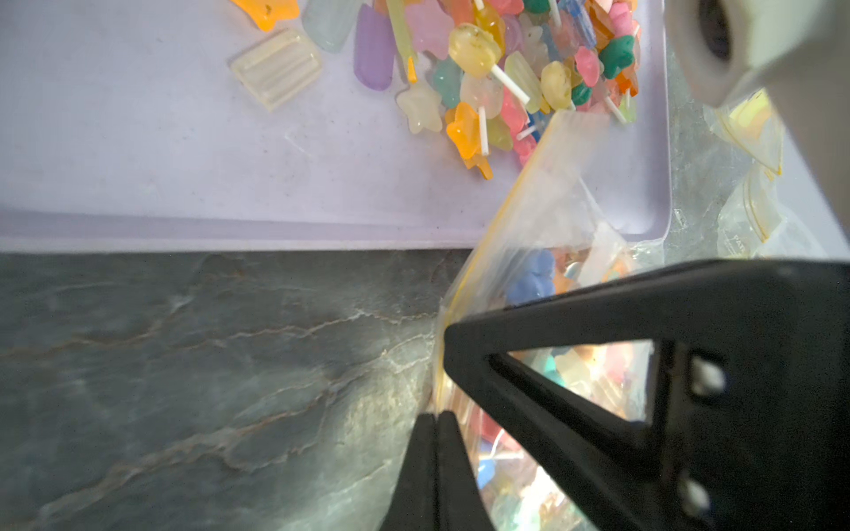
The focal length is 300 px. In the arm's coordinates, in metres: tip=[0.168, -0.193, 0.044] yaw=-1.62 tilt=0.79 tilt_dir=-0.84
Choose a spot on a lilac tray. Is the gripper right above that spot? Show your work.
Lilac tray: pixel (146, 157)
Going straight down, the gripper lands at: (384, 399)
Error right in the image ≈ -0.073 m
Error up in the image ≈ 0.076 m
Image right, in the arm's axes = (cos(yaw), sin(yaw)) = (cos(-1.62), sin(-1.62)) = (-0.049, -0.999)
Image up, in the arm's axes = (-sin(yaw), cos(yaw)) = (0.999, -0.049)
Move = error right × image right + error up × image up = -0.073 × (-0.049, -0.999) + 0.076 × (0.999, -0.049) = (0.080, 0.069) m
Goal = tip + move = (0.168, -0.193) + (0.080, 0.069) = (0.248, -0.124) m
Distance to move = √(0.080² + 0.069²) = 0.106 m
Lined up (within 0.02 m)? 0.106 ≥ 0.02, so no
